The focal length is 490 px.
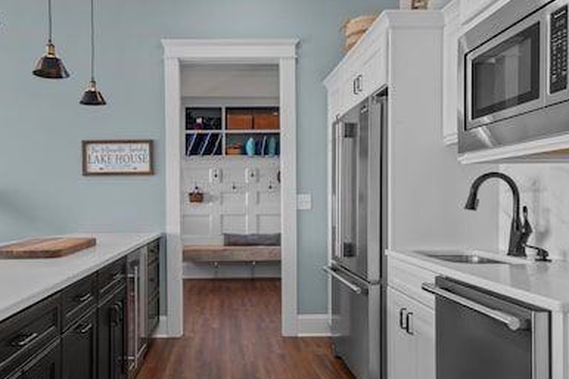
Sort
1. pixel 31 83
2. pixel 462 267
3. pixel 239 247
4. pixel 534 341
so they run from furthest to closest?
pixel 239 247 > pixel 31 83 > pixel 462 267 > pixel 534 341

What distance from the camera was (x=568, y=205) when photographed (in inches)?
84.2

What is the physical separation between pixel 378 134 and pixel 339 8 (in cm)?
182

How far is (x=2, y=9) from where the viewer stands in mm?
3736

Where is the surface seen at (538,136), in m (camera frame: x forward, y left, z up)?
(1.66, -0.80, 0.17)

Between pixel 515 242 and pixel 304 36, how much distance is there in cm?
242

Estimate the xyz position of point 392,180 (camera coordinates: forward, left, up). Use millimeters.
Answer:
(2567, -538, 44)

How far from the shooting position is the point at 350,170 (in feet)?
9.99

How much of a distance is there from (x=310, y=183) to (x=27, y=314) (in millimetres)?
2848

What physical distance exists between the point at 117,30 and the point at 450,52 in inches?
102

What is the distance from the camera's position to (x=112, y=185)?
3829 mm

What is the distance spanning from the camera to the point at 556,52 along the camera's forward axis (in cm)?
156

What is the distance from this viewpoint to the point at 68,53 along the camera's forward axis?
3801mm

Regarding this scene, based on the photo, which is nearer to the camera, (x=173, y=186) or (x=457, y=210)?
(x=457, y=210)

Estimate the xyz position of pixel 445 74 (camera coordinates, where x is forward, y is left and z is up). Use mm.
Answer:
(2564, -792, 572)

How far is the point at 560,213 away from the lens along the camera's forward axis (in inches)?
85.8

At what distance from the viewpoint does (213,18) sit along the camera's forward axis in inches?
155

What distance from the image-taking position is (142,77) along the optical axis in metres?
3.86

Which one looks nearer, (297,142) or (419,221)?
(419,221)

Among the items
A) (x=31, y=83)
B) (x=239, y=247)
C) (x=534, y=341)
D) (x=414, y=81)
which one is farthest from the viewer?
(x=239, y=247)

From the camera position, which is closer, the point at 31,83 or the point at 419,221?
the point at 419,221

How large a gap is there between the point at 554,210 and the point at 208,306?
3.61m

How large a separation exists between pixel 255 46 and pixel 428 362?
8.87 feet
